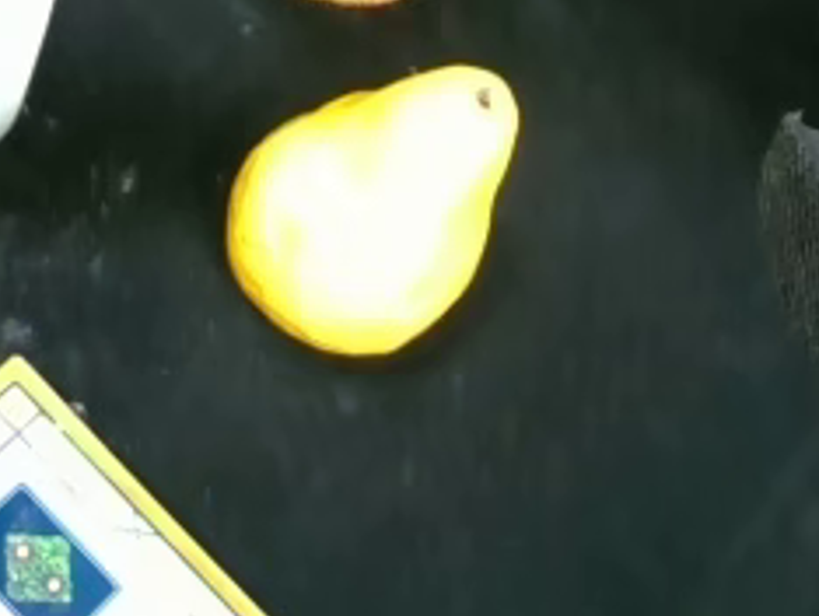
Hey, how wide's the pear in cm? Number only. 6.5
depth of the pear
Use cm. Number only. 28.1
